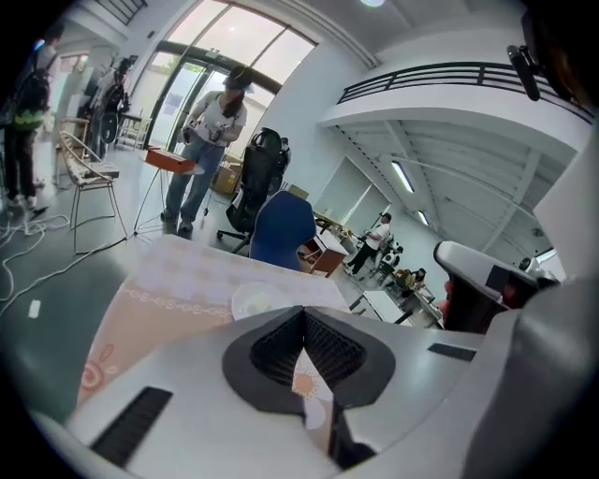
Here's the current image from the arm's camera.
range to point [385, 129]:
193 cm
point [350, 208]-point [233, 186] closer to camera:
point [233, 186]
point [274, 228] observed depth:
96 cm
point [382, 153] vs point [356, 230] farther:
point [356, 230]
point [405, 163] depth:
217 cm
point [385, 129] distance from point [350, 208]:
282 cm
direct distance point [233, 186]–point [405, 163]:
337 cm
real distance point [356, 230] to point [274, 228]:
486 cm
